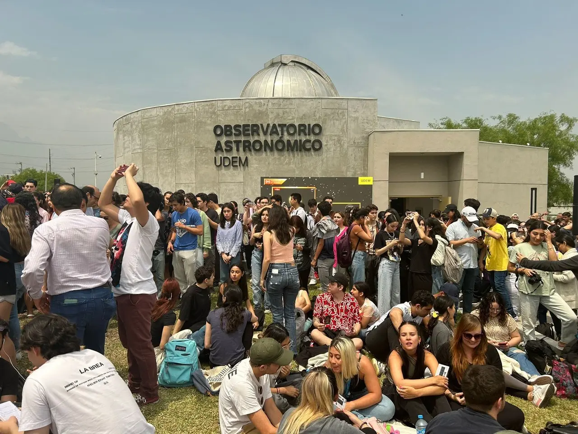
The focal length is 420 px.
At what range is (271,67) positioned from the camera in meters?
26.8

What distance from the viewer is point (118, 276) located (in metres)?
3.82

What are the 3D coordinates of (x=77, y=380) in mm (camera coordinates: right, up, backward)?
(-1205, -930, -2385)

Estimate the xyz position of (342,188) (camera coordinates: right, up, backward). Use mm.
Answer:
(2321, 1254, -18312)

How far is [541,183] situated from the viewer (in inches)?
837

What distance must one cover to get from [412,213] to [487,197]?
50.5 ft

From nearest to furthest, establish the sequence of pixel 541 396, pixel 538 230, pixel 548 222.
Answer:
pixel 541 396
pixel 538 230
pixel 548 222

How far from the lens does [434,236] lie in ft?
22.7

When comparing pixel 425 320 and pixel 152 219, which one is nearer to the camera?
pixel 152 219

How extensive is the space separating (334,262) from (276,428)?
4.42 metres

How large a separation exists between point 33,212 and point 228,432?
4220mm

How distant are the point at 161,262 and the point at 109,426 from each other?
5.46 metres

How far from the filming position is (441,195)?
68.0 feet

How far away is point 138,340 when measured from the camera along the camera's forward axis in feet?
12.7

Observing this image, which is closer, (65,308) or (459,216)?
(65,308)

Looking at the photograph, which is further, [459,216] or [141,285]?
[459,216]

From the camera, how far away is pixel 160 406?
4176 mm

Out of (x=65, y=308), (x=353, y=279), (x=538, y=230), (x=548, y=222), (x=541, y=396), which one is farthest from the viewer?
(x=548, y=222)

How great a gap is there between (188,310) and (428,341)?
296 centimetres

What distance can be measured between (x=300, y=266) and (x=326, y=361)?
11.8 ft

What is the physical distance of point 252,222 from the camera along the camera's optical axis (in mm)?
8172

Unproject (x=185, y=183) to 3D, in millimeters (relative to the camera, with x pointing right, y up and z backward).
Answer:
(-5036, 1613, -20344)

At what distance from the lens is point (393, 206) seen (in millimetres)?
22812
